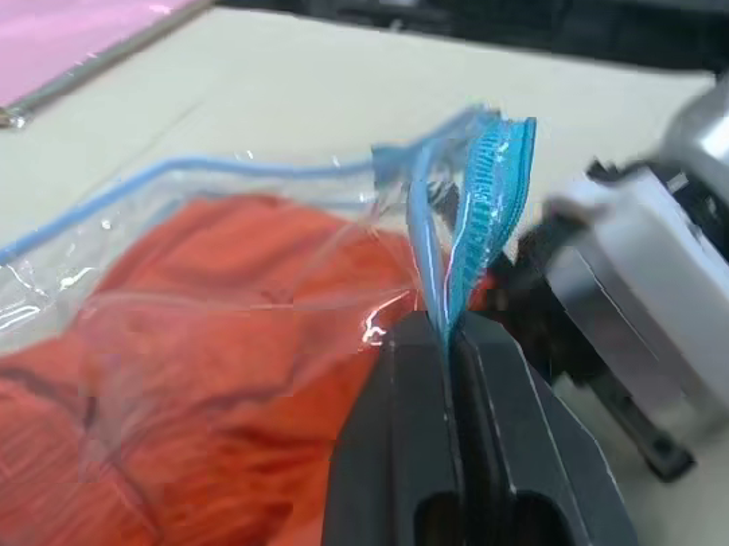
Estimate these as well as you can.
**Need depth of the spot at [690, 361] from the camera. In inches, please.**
4.1 in

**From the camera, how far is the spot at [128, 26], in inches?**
18.9 in

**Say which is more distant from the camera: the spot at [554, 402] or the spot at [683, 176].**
the spot at [683, 176]

